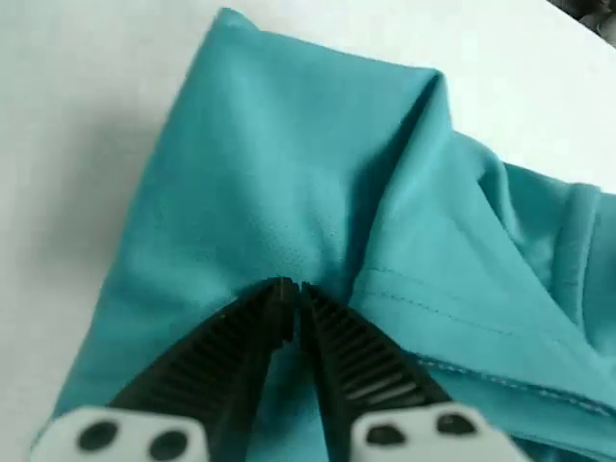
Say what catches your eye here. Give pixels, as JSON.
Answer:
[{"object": "teal shirt", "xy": [278, 183]}]

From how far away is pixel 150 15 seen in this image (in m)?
0.198

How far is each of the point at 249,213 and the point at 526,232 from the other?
5.64 inches

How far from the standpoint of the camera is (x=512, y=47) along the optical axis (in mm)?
255

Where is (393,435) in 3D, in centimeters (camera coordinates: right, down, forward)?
(1.3, 3.5, 7.5)

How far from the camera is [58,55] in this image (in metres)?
0.187

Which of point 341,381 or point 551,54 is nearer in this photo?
point 341,381

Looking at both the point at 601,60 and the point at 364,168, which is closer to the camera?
the point at 364,168

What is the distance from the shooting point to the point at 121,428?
72 millimetres

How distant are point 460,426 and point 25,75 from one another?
0.208m

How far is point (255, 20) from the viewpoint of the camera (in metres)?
0.212

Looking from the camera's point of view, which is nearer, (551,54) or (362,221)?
(362,221)

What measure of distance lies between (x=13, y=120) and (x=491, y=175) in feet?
0.696

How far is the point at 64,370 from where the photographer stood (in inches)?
7.23

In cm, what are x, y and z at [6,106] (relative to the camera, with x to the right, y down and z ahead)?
(-13.0, -5.2, 18.1)

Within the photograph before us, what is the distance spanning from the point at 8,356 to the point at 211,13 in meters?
0.175

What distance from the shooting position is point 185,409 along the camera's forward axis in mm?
82

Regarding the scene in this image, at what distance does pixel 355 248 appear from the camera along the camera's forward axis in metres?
0.163
